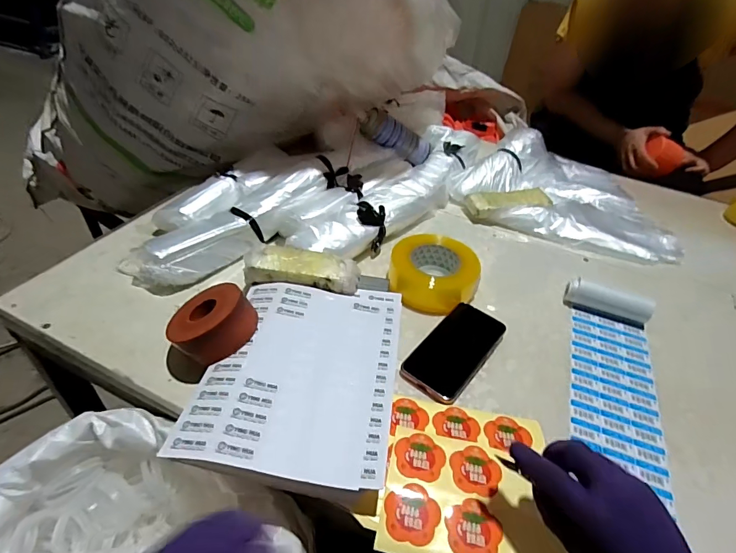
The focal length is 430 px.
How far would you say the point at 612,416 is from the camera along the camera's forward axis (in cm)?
53.3

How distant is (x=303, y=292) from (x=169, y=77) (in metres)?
0.499

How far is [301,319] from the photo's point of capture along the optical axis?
0.552 m

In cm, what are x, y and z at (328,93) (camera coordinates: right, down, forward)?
(-7.6, -35.0, 82.3)

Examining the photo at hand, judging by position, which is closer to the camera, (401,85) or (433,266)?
(433,266)

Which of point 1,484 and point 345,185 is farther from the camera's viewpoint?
point 345,185

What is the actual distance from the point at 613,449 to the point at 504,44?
2.595 meters

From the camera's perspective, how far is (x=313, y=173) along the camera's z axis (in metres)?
0.767

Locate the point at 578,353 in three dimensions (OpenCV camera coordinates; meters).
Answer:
(0.297, 0.109, 0.607)

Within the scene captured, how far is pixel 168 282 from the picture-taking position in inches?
24.10

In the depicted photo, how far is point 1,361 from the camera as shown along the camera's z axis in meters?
1.232

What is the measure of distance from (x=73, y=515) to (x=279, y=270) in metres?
0.357

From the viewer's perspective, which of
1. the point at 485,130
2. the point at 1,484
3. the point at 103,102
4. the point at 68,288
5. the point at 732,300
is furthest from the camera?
the point at 485,130

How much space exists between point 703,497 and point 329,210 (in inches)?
24.05

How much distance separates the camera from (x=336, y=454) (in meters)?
0.429

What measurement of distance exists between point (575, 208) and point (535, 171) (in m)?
0.161

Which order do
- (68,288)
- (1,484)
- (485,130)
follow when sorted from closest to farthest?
1. (1,484)
2. (68,288)
3. (485,130)

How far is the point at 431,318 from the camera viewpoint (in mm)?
631

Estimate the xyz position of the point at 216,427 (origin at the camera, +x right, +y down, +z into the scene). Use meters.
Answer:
(-0.152, 0.152, 0.433)

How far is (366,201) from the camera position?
0.765 m

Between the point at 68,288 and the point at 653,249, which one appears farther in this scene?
the point at 653,249

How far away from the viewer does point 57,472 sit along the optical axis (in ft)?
1.563

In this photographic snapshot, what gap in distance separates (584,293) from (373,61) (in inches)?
20.89
